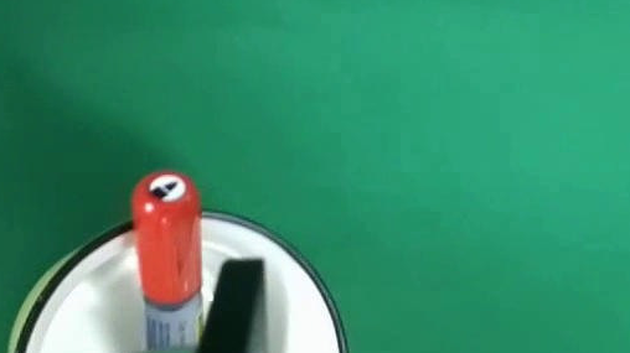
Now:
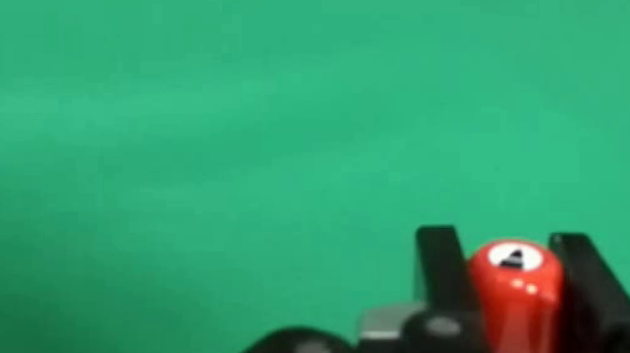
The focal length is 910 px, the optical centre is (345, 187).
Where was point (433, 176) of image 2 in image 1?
[546, 59]
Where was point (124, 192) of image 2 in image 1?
out of view
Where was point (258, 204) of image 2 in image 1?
[375, 40]
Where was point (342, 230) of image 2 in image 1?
[445, 86]
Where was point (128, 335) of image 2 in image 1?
[229, 125]
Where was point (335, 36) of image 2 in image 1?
out of view
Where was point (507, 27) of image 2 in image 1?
out of view
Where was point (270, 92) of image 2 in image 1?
out of view
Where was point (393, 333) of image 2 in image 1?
on the gripper
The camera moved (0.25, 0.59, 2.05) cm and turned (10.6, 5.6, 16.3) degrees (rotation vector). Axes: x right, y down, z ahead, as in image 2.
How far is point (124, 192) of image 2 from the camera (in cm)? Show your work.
Same point in image 1: out of view, so can't triangulate
Depth by eye ≈ 33.4 cm
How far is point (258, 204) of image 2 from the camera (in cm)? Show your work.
Same point in image 1: (375, 40)
Lens distortion: small
Without the rotation = (375, 40) rotated by (-10.6, -5.6, -16.3) degrees = (269, 217)
Shift in y = 217 - 204 = 13 px
Pixels from centre = 217 - 187 = 30 px
Depth = (focal length * move down - pixels from centre * move ahead) / shift = (910 * 0.59 - 30 * 2.05) / 13 = (536.9 - 61.5) / 13 = 475.4 / 13 = 36.6 cm
